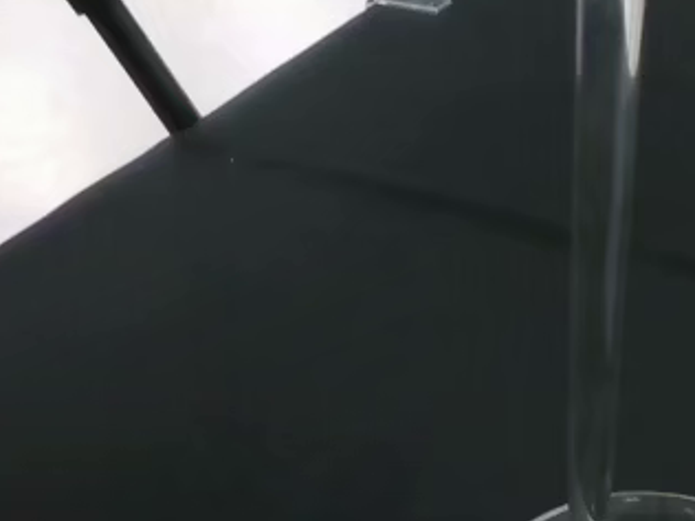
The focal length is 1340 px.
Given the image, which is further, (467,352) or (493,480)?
(467,352)

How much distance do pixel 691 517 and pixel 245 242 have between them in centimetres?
32.2

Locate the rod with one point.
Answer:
[601, 247]

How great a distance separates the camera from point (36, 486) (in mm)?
455

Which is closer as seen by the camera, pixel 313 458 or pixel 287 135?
pixel 313 458

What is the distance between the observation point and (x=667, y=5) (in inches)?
28.88

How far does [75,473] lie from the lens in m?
0.459

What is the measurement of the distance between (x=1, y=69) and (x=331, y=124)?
1.859m

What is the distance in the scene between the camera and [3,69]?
2407mm

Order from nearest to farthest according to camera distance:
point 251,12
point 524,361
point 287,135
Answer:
1. point 524,361
2. point 287,135
3. point 251,12

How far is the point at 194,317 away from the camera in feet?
1.738

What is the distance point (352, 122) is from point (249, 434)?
0.231 meters

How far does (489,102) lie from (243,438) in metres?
0.261

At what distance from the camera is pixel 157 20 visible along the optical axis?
2.413 metres

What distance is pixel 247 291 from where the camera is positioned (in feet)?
1.774

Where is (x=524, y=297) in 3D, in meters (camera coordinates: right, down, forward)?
(0.069, 0.014, 0.517)

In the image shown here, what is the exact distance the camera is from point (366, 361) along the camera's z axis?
49.3 cm

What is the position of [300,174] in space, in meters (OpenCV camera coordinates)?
(-0.021, -0.039, 0.617)
